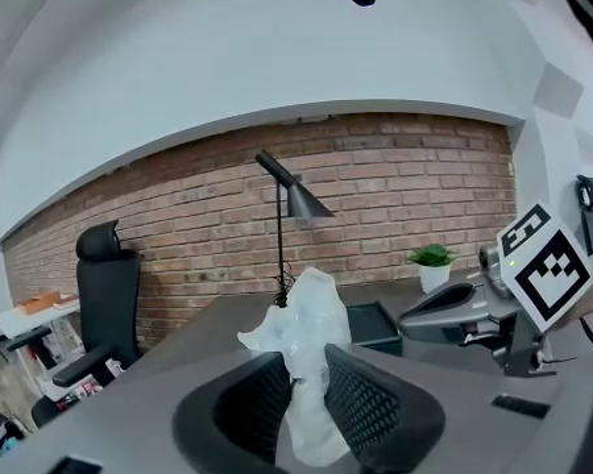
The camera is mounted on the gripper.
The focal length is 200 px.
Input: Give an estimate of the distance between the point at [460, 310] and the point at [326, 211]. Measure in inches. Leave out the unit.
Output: 19.3
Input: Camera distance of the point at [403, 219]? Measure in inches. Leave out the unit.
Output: 29.0
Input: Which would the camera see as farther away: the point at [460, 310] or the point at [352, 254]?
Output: point at [352, 254]
